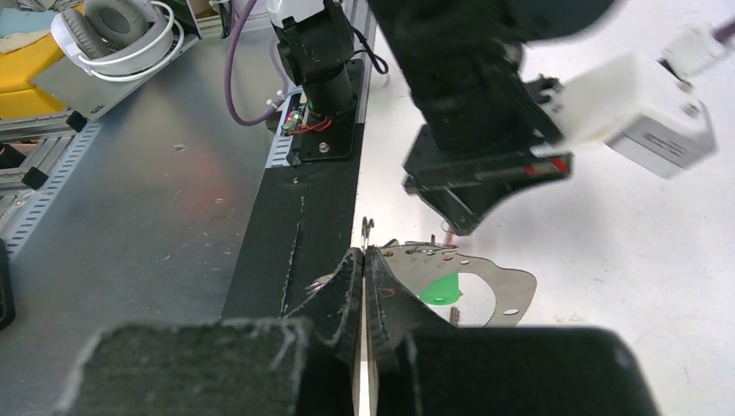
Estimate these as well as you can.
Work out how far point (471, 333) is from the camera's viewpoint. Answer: Depth: 33 millimeters.
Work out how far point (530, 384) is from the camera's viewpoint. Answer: Depth: 30 millimeters.
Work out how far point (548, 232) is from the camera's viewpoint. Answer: Depth: 353 millimeters.
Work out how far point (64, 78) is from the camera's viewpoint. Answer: Depth: 717 millimeters.
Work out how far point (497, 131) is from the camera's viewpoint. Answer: Depth: 201 millimeters.
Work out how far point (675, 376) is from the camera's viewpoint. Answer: Depth: 271 millimeters.
